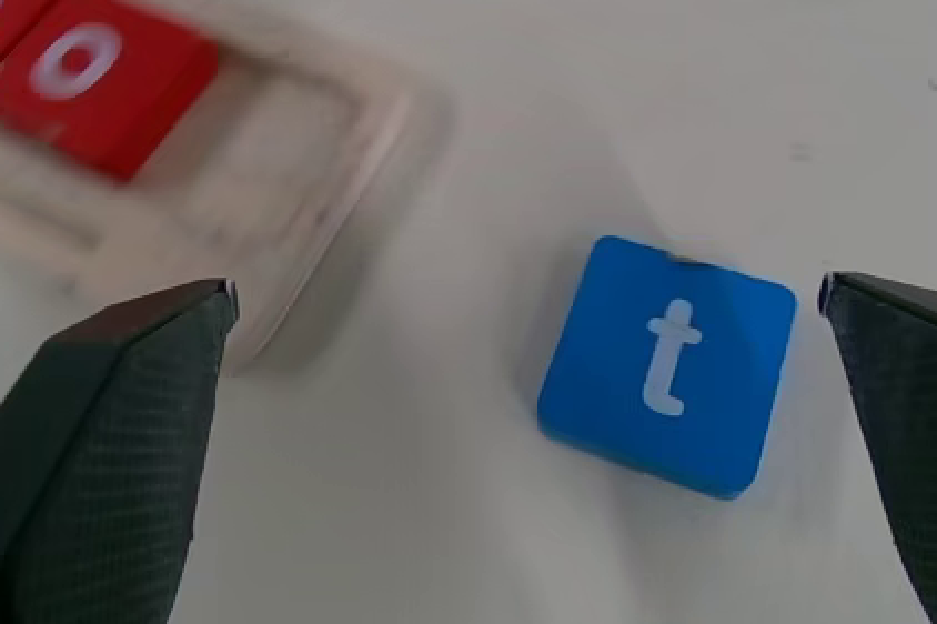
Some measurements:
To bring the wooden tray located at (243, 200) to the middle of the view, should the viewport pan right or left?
left
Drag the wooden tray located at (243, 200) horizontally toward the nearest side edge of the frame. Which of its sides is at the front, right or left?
left
